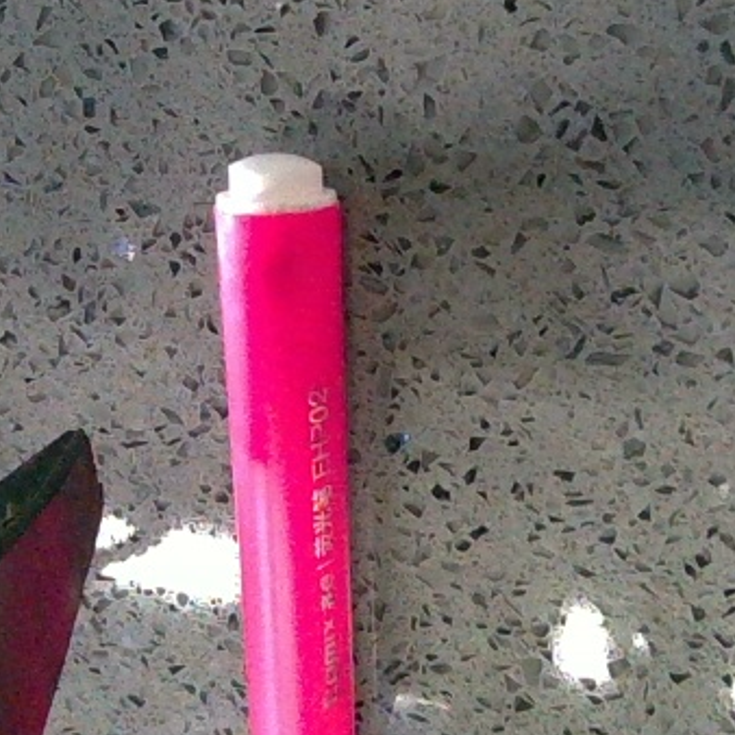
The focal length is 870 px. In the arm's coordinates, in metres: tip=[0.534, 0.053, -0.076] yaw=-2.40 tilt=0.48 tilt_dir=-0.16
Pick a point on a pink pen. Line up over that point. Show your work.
Pink pen: at (275, 214)
Where the gripper would land: (459, 421)
Gap right in the image ≈ -0.020 m
Gap up in the image ≈ 0.028 m
Image right, in the arm's axes = (cos(yaw), sin(yaw)) = (cos(-2.40), sin(-2.40)) = (-0.737, -0.675)
Image up, in the arm's axes = (-sin(yaw), cos(yaw)) = (0.675, -0.737)
Move = gap right · image right + gap up · image up = -0.020 · (-0.737, -0.675) + 0.028 · (0.675, -0.737) = (0.034, -0.007) m
Goal = tip + move = (0.534, 0.053) + (0.034, -0.007) = (0.568, 0.046) m
Distance to move = √(0.034² + (-0.007)²) = 0.035 m
Lined up before moving (within 0.02 m)? 0.035 ≥ 0.02, so no
